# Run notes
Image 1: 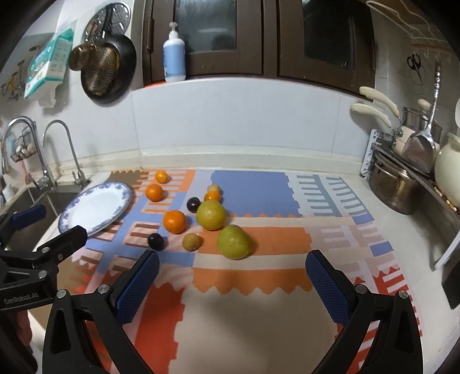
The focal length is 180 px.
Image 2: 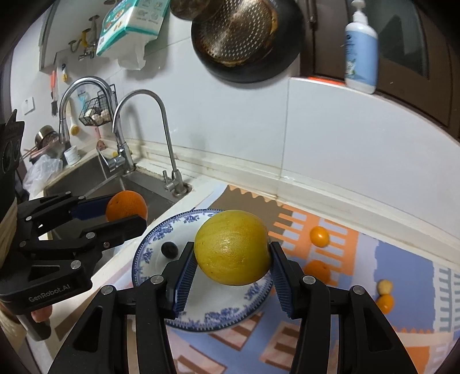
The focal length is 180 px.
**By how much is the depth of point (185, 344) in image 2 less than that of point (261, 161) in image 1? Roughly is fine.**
0.33 m

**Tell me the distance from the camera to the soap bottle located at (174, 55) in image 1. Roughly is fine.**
about 0.33 m

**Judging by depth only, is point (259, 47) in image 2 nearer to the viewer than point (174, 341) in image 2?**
no

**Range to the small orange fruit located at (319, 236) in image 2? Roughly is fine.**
about 0.26 m

